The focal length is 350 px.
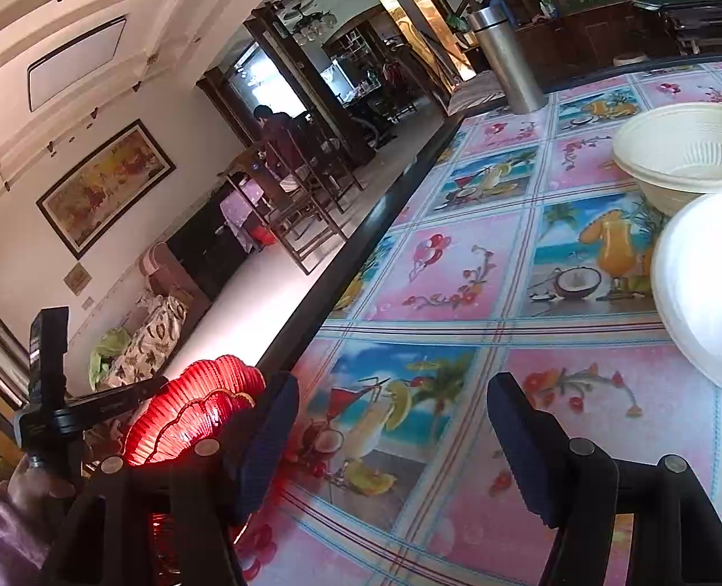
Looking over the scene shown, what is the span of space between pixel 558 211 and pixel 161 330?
12.214 ft

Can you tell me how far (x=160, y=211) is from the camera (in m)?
4.04

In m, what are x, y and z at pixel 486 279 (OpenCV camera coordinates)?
(0.097, -0.010, 0.262)

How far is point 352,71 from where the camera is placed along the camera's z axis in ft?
17.09

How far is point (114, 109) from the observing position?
3.42 m

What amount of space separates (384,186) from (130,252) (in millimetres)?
3216

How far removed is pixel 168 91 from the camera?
13.130 feet

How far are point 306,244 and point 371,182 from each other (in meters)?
1.04

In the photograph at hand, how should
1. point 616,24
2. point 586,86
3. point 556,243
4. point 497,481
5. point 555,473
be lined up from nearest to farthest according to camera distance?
point 555,473 → point 497,481 → point 556,243 → point 586,86 → point 616,24

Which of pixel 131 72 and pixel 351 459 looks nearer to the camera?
pixel 351 459

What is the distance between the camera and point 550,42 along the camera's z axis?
2.02 meters

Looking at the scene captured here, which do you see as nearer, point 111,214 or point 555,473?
point 555,473

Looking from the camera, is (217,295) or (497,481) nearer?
(497,481)

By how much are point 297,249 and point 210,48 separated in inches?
129.00

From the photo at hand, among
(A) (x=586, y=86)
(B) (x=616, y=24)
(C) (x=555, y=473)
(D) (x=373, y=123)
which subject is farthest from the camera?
(D) (x=373, y=123)

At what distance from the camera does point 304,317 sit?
15.33 inches

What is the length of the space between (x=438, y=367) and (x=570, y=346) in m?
0.09

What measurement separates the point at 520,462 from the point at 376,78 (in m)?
6.36

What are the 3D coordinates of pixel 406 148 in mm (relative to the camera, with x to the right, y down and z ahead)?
(494, -1622, 3716)

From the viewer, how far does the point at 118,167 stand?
3603 millimetres

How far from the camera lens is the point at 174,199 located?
4.16 metres

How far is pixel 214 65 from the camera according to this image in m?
4.11

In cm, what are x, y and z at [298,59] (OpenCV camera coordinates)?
(-81.8, -284.2, 358.3)
